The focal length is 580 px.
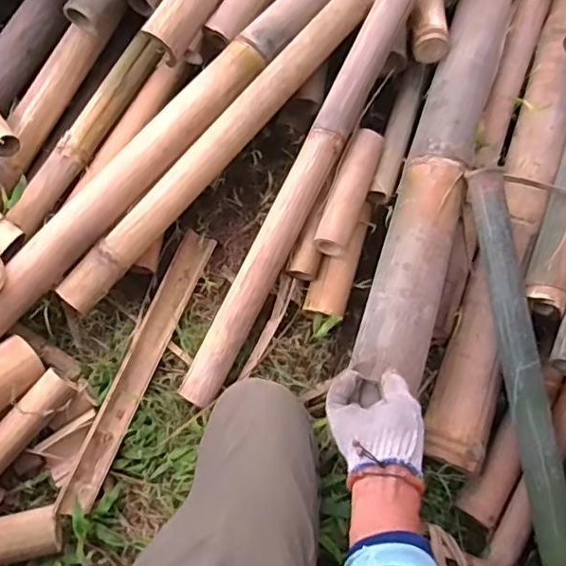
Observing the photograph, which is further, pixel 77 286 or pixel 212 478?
pixel 77 286

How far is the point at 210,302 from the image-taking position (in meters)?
0.88

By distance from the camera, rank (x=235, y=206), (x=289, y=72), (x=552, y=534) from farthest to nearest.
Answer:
(x=235, y=206) → (x=289, y=72) → (x=552, y=534)

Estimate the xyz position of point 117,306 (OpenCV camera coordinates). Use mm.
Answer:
(-250, 36, 867)

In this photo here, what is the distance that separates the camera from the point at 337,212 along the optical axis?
2.713 feet

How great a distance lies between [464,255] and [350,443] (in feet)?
1.27

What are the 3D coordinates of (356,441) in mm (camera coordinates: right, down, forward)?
(72, 158, 590)

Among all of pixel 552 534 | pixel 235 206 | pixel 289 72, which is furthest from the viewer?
pixel 235 206

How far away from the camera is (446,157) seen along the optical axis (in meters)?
0.81

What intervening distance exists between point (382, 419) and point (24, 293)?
48.5cm

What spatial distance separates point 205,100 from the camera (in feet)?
2.67

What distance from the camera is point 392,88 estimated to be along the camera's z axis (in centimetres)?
97.0

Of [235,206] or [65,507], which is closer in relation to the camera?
[65,507]

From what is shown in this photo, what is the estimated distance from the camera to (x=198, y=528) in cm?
60.6

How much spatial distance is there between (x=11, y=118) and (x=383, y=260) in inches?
23.51

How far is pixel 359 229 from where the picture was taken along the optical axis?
0.85 m

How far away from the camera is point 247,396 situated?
75.7 centimetres

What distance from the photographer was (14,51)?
88.1 centimetres

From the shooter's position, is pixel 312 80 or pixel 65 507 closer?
pixel 65 507

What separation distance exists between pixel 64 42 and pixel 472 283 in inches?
28.07

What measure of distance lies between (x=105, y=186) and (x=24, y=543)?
0.48m

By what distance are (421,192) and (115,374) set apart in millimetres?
495

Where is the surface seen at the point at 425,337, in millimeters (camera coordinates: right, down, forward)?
(172, 66, 717)
